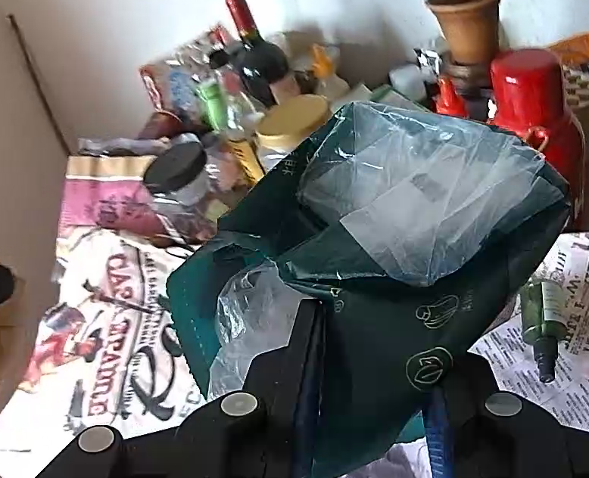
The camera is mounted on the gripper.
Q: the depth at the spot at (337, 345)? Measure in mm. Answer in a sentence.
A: From where the picture was taken, the spot at (337, 345) is about 99mm away.
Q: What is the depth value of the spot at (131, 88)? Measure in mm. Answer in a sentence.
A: The range from the camera to the spot at (131, 88) is 937mm.
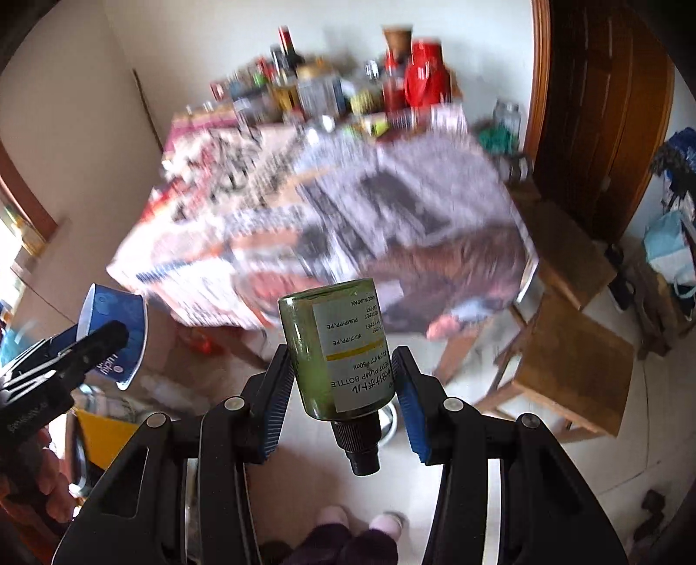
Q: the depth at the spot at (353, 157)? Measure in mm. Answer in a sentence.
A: From where the picture was taken, the spot at (353, 157) is about 436mm away.
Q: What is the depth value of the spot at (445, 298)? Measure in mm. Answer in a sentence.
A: The range from the camera to the spot at (445, 298) is 322mm.
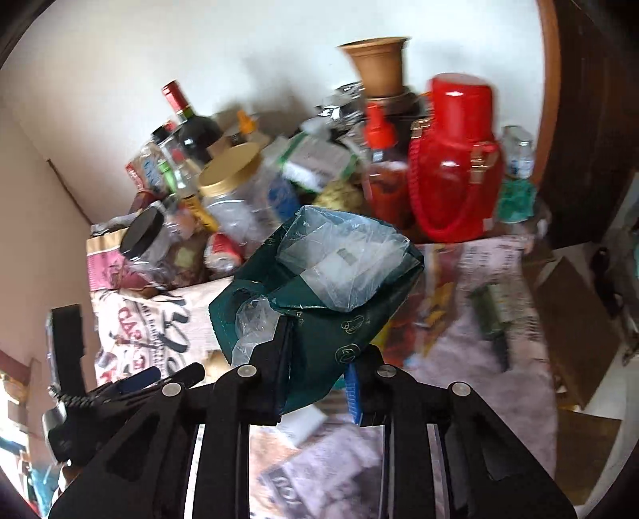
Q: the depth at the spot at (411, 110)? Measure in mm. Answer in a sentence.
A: From where the picture was taken, the spot at (411, 110) is about 226mm away.
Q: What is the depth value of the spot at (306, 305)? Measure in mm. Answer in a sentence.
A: The range from the camera to the spot at (306, 305) is 103mm.
